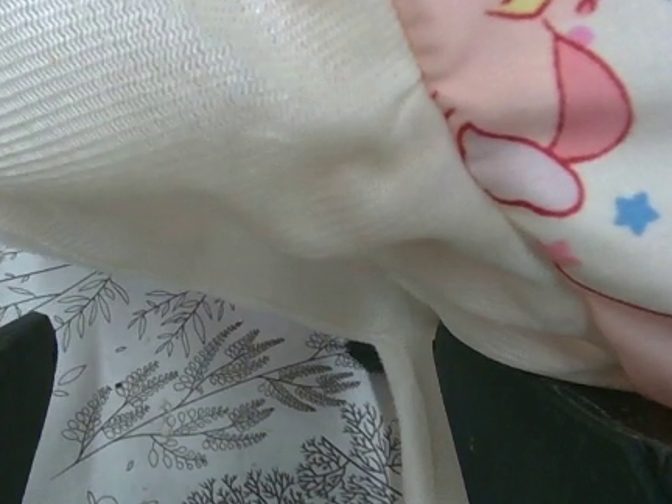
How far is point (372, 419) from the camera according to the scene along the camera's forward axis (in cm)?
19.4

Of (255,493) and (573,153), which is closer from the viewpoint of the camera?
(573,153)

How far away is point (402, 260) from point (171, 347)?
0.122m

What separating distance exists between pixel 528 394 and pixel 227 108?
0.209ft

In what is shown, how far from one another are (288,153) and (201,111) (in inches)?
0.43

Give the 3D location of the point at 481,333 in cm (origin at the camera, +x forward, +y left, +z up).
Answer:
(10.1, -2.1, -1.2)

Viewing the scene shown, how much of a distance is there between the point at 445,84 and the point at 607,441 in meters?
0.046

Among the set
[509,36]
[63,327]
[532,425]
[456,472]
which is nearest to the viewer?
[509,36]

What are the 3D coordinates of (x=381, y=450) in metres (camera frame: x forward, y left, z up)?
(0.190, -0.012, -0.055)

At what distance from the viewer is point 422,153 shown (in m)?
0.077

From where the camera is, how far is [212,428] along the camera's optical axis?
187mm

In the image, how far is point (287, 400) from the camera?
0.193 meters

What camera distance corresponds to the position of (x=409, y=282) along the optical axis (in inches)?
3.83

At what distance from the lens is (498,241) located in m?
0.082

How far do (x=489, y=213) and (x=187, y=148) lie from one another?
36 millimetres

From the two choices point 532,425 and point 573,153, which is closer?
point 573,153

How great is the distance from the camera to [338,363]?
0.658 ft

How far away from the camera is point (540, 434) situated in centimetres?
10.2

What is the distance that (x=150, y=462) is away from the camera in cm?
18.0

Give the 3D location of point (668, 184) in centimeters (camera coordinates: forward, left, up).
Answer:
(7.1, -3.3, 0.7)

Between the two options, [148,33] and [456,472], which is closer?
[148,33]

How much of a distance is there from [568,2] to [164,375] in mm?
156

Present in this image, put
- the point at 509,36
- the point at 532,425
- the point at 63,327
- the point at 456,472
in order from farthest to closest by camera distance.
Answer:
1. the point at 63,327
2. the point at 456,472
3. the point at 532,425
4. the point at 509,36
